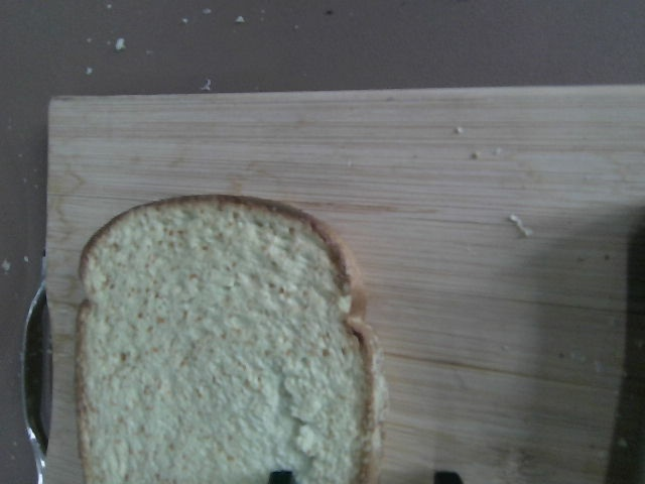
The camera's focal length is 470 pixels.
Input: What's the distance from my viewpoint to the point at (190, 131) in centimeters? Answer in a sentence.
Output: In camera coordinates, the point at (190, 131) has a depth of 16.7 cm.
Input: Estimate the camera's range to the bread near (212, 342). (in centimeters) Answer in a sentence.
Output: The picture puts the bread near (212, 342) at a depth of 14.6 cm.
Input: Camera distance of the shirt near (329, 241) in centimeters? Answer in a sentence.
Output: I don't see any shirt in this image.
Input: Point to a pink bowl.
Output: I can't find the pink bowl in this picture.
